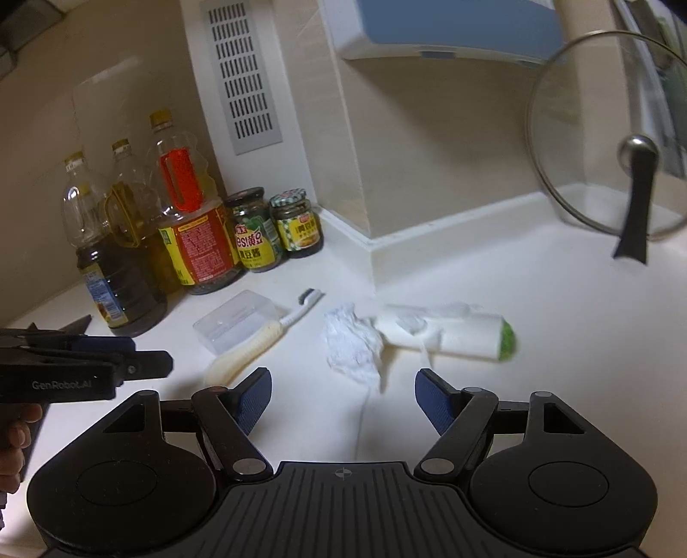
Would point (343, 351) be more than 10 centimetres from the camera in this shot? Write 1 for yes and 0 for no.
1
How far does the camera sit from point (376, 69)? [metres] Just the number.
0.27
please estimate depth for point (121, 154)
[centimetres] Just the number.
41
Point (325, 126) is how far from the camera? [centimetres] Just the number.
36
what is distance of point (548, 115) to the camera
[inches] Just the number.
14
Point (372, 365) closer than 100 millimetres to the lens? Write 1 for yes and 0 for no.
0
